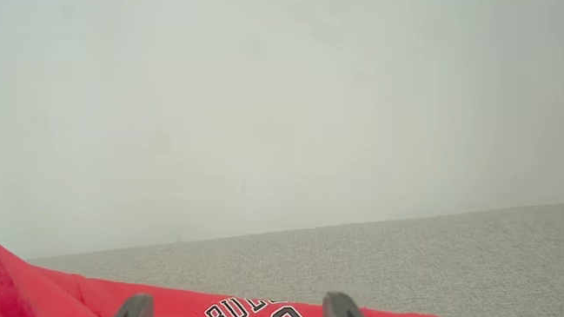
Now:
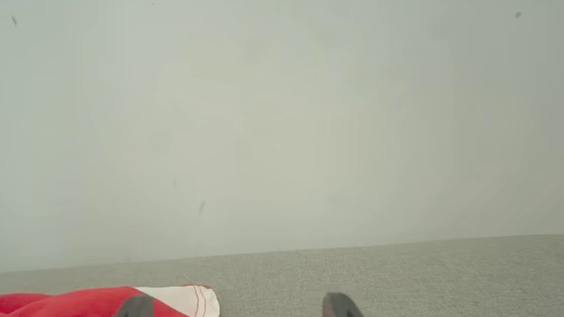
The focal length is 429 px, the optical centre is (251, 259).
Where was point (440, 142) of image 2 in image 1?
[495, 110]
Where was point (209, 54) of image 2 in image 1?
[256, 32]
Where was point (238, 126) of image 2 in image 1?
[286, 103]
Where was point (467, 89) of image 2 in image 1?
[523, 52]
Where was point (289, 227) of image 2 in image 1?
[339, 203]
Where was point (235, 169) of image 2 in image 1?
[283, 147]
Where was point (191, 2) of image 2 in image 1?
out of view
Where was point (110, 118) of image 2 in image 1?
[161, 102]
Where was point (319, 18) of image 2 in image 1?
out of view
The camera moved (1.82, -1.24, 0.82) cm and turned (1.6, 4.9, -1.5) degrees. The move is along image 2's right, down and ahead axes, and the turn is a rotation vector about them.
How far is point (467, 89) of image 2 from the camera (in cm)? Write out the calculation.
In image 1: (523, 52)
Lens distortion: small
Corrected for the turn = (523, 52) rotated by (-1.6, -4.9, 1.5) degrees = (476, 82)
Parallax in x = 476 - 467 = 9 px, too small to triangulate
Estimated depth ≈ 47.8 cm
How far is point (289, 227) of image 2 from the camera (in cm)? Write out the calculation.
In image 1: (339, 203)
Lens distortion: small
Corrected for the turn = (339, 203) rotated by (-1.6, -4.9, 1.5) degrees = (302, 218)
Parallax in x = 302 - 289 = 13 px
Pixels from centre = 302 - 251 = 51 px
Depth = (focal length * move right - pixels from centre * move ahead) / parallax = (429 * 1.82 - 51 * 0.82) / 13 = (780.78 - 41.82) / 13 = 738.96 / 13 = 56.8 cm
